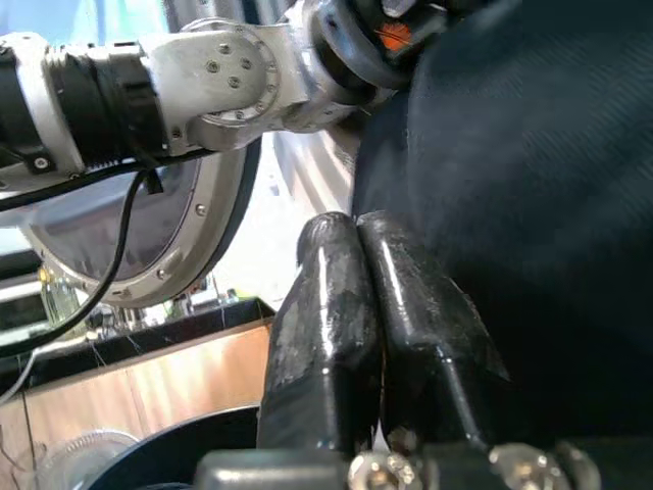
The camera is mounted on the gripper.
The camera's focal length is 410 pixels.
Q1. Which is farther from the spot the photo was taken from, point (89,84) or point (391,245)?
A1. Point (89,84).

Q2. Which is farther from the spot the photo was taken from, point (305,101) or point (14,93)?
A2. Point (305,101).

Q3. Which is farther from the spot the photo was taken from, point (281,472) or point (259,118)?
A3. Point (259,118).

Q4. What's the distance to point (106,126) from the camera position?
A4. Roughly 18.7 centimeters.

